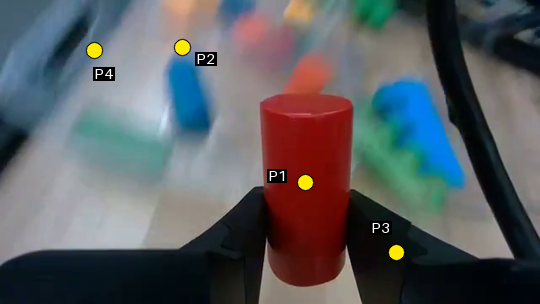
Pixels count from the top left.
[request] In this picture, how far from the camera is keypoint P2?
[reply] 10.8 in.
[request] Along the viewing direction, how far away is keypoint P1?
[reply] 3.1 in.
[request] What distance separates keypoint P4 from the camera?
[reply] 9.4 in.
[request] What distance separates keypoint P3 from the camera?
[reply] 2.5 in.
